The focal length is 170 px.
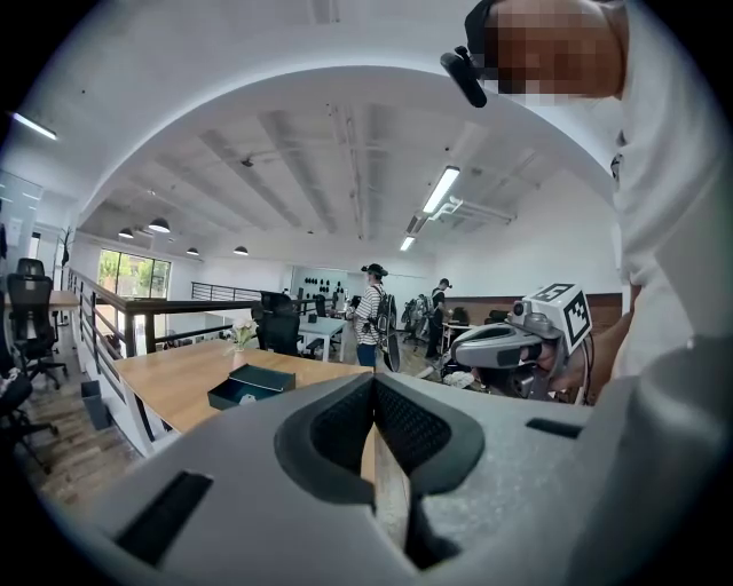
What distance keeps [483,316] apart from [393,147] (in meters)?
3.694

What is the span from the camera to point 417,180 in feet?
9.538

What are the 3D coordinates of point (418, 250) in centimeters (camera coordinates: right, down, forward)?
(173.6, -142.6, 581.8)

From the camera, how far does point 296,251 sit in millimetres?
5798

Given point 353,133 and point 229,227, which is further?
point 229,227

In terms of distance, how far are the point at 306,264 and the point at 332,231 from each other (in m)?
1.485

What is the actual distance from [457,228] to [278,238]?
19.337ft

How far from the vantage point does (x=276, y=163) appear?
2839 mm

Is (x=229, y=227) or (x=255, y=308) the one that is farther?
(x=229, y=227)

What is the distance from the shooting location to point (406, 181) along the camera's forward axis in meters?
3.003

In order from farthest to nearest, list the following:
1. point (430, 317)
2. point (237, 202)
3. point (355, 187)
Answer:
point (237, 202) → point (430, 317) → point (355, 187)

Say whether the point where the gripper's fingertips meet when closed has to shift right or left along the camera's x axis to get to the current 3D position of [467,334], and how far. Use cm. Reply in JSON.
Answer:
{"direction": "right", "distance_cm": 12.9}

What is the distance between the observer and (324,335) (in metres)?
1.818

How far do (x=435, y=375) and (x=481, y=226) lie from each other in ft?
11.424

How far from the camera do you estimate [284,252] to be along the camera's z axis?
577.3 cm

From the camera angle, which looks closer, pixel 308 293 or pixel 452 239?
pixel 452 239

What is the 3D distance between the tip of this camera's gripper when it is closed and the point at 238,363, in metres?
0.865

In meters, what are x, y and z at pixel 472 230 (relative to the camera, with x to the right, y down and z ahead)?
(2.687, -1.567, 3.968)

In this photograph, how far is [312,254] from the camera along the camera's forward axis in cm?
581.6

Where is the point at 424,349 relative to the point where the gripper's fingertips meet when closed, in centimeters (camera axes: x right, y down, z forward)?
(140.3, 144.8, 404.8)

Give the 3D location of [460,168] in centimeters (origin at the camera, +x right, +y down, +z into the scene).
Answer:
(125.4, -166.7, 190.4)

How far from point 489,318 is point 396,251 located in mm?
3848

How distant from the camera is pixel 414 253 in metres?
5.816

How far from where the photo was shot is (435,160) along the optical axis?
2311 millimetres

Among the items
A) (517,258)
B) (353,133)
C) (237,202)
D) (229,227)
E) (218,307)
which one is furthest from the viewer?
(229,227)

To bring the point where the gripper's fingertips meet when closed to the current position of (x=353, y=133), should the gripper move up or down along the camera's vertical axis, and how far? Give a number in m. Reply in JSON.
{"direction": "up", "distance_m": 2.317}

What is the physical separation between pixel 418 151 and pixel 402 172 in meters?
0.581
